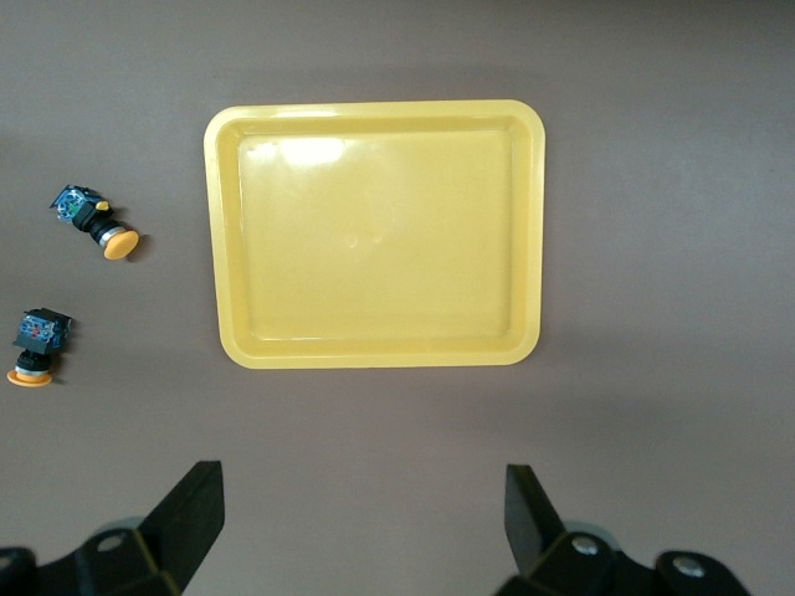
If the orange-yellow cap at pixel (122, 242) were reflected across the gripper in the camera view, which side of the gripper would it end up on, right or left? right
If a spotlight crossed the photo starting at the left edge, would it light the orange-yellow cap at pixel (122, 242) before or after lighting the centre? before
